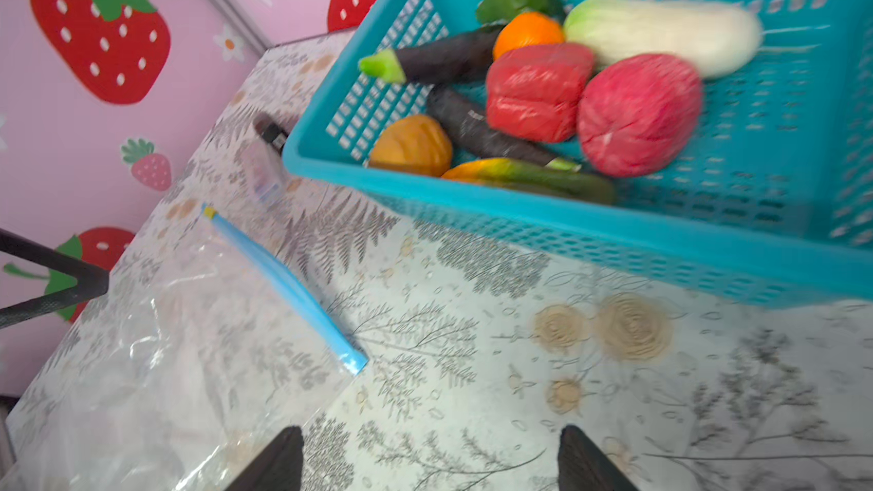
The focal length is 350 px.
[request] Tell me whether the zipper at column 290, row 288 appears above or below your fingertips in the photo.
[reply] above
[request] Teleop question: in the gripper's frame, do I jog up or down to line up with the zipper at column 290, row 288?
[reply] down
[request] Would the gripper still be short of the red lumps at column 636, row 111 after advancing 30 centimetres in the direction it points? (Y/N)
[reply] N
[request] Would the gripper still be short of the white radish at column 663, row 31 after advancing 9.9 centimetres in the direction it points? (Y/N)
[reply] Y
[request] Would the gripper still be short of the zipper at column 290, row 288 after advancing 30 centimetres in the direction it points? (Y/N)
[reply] N
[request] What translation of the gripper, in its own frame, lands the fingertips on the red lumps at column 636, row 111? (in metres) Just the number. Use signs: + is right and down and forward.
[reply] [0.119, -0.066, 0.144]
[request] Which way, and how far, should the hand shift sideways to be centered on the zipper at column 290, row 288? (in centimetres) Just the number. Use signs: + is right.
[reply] -12.3
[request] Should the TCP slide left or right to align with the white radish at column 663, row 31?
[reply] right
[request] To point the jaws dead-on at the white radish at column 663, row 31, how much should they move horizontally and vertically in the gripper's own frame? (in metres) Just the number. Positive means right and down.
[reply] [0.158, -0.106]
